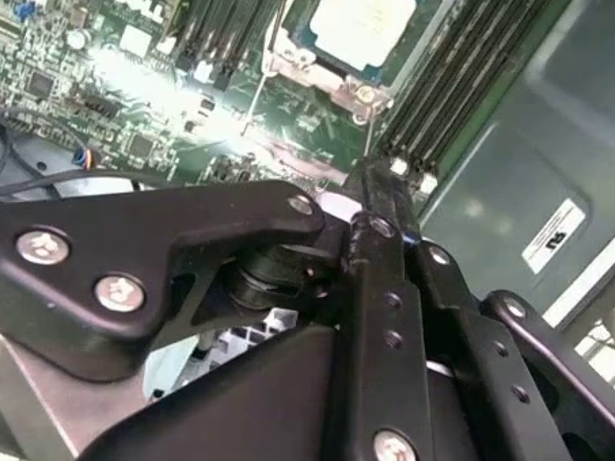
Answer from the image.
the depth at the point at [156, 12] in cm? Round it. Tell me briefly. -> 28 cm, roughly.
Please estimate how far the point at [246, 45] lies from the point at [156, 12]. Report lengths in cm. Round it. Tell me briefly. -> The distance is about 5 cm.
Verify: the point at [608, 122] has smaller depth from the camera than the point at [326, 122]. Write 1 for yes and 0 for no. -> 1
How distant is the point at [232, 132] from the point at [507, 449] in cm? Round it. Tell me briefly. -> 26 cm
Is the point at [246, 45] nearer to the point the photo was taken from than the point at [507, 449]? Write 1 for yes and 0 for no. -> 0
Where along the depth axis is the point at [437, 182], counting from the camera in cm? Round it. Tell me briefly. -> 32 cm or so.
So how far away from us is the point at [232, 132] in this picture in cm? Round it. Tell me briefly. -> That's 31 cm.
